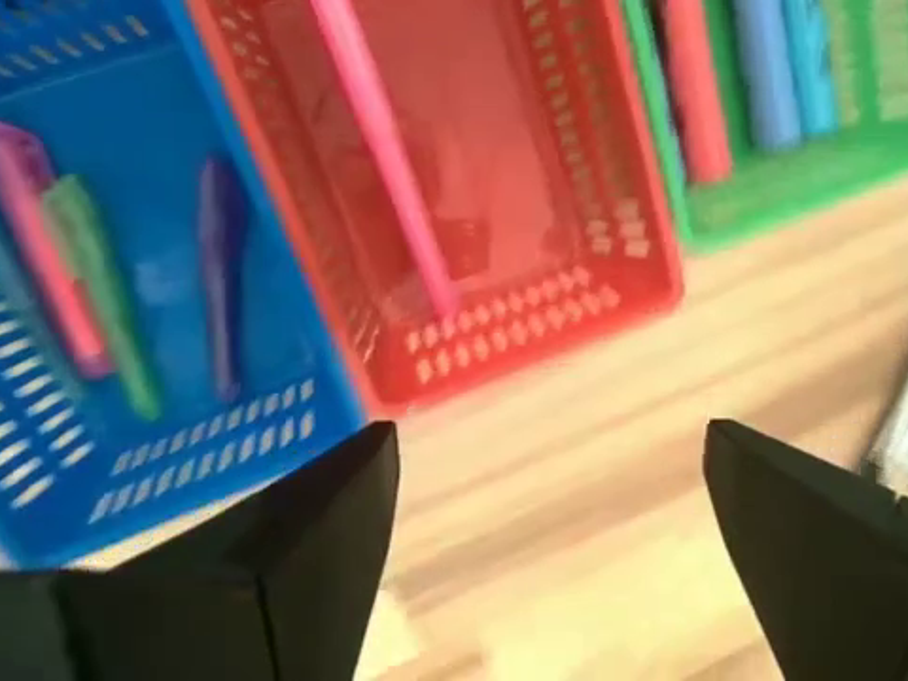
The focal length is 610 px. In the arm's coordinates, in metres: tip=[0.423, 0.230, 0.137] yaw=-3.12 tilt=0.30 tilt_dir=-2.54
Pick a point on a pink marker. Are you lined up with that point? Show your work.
Pink marker: pixel (19, 173)
Where the gripper would land: (452, 344)
Gap right in the image ≈ -0.134 m
Gap up in the image ≈ 0.058 m
Image right, in the arm's axes = (cos(yaw), sin(yaw)) = (cos(-3.12), sin(-3.12)) = (-1.000, -0.022)
Image up, in the arm's axes = (-sin(yaw), cos(yaw)) = (0.022, -1.000)
Move = gap right × image right + gap up × image up = -0.134 × (-1.000, -0.022) + 0.058 × (0.022, -1.000) = (0.135, -0.055) m
Goal = tip + move = (0.423, 0.230) + (0.135, -0.055) = (0.558, 0.175) m
Distance to move = √(0.135² + (-0.055)²) = 0.146 m
Lined up (within 0.02 m)? 0.146 ≥ 0.02, so no
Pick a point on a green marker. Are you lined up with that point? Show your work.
Green marker: pixel (67, 199)
Where the gripper would land: (452, 344)
Gap right in the image ≈ -0.122 m
Gap up in the image ≈ 0.050 m
Image right, in the arm's axes = (cos(yaw), sin(yaw)) = (cos(-3.12), sin(-3.12)) = (-1.000, -0.022)
Image up, in the arm's axes = (-sin(yaw), cos(yaw)) = (0.022, -1.000)
Move = gap right × image right + gap up × image up = -0.122 × (-1.000, -0.022) + 0.050 × (0.022, -1.000) = (0.123, -0.047) m
Goal = tip + move = (0.423, 0.230) + (0.123, -0.047) = (0.546, 0.183) m
Distance to move = √(0.123² + (-0.047)²) = 0.132 m
Lined up (within 0.02 m)? 0.132 ≥ 0.02, so no
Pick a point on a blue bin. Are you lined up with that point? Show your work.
Blue bin: pixel (70, 473)
Where the gripper would land: (452, 344)
Gap right in the image ≈ -0.129 m
Gap up in the image ≈ -0.040 m
Image right, in the arm's axes = (cos(yaw), sin(yaw)) = (cos(-3.12), sin(-3.12)) = (-1.000, -0.022)
Image up, in the arm's axes = (-sin(yaw), cos(yaw)) = (0.022, -1.000)
Move = gap right × image right + gap up × image up = -0.129 × (-1.000, -0.022) + (-0.040) × (0.022, -1.000) = (0.128, 0.043) m
Goal = tip + move = (0.423, 0.230) + (0.128, 0.043) = (0.551, 0.273) m
Distance to move = √(0.128² + 0.043²) = 0.135 m
Lined up (within 0.02 m)? 0.135 ≥ 0.02, so no
